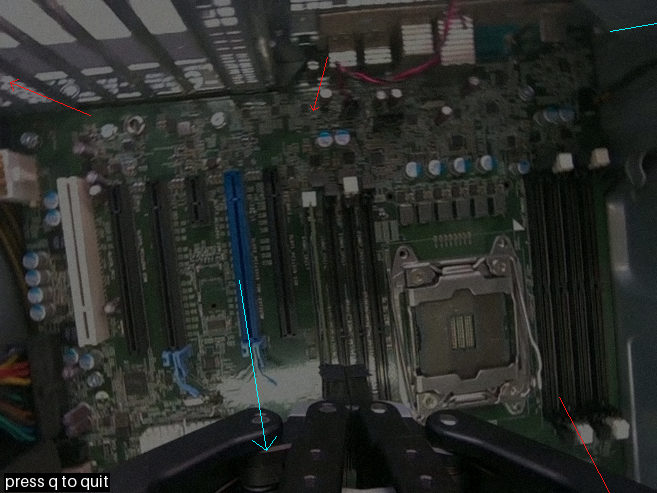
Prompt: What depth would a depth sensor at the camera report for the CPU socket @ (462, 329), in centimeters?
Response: 22.5

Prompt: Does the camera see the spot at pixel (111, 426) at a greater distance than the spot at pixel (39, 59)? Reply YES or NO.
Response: YES.

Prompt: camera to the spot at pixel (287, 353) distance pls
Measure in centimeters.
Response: 22.4

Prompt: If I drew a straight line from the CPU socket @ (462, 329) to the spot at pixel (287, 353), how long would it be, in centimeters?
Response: 9.8

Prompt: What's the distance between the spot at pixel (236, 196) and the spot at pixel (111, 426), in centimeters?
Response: 14.5

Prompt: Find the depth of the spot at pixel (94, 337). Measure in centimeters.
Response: 20.4

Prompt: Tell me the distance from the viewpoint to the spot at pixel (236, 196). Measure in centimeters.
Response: 21.1

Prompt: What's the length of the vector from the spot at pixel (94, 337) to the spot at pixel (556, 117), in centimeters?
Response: 27.0

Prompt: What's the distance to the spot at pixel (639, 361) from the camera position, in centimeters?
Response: 22.1

